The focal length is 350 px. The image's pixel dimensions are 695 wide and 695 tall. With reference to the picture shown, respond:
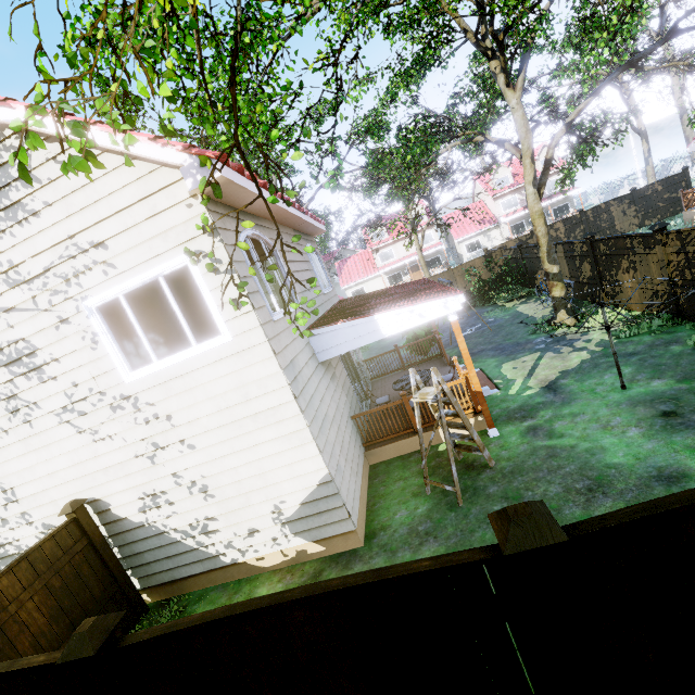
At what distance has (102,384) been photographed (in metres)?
5.68

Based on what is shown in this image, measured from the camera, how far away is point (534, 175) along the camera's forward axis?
10672mm

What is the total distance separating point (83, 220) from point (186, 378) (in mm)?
2704

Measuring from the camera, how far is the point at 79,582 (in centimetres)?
571

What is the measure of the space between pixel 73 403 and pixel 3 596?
8.89 feet

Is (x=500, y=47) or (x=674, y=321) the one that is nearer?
(x=674, y=321)

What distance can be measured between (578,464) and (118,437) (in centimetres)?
773

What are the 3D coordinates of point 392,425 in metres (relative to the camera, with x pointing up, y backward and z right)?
(-2.00, -8.96, 1.16)

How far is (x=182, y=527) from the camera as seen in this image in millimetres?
6227

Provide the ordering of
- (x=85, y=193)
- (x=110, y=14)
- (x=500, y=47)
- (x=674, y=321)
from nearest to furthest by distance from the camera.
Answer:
1. (x=85, y=193)
2. (x=110, y=14)
3. (x=674, y=321)
4. (x=500, y=47)

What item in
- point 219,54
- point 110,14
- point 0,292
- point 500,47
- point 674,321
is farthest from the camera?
point 500,47

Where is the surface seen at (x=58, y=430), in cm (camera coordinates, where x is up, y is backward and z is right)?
(-143, -599, -499)

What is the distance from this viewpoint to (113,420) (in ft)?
19.1

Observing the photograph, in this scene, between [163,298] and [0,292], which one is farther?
[163,298]

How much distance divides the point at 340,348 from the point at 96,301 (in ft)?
13.9

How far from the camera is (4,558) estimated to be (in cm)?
684

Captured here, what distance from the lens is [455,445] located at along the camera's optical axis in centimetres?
700

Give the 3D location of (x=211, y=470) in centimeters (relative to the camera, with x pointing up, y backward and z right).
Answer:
(-208, -587, -230)

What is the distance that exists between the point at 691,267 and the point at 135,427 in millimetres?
12203

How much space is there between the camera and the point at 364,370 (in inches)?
490

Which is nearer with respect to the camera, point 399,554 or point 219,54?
point 399,554

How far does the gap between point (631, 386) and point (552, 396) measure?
1454mm

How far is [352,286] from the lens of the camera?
4494 cm
